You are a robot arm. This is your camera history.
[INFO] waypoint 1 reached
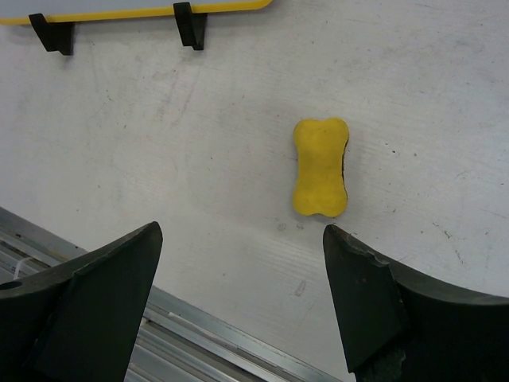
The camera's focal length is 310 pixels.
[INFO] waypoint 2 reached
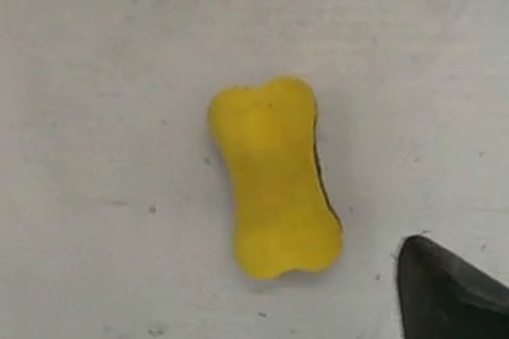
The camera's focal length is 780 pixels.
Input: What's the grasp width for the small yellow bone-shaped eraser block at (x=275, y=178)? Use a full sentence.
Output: The real width of the small yellow bone-shaped eraser block at (x=275, y=178) is roughly 1.3 inches.
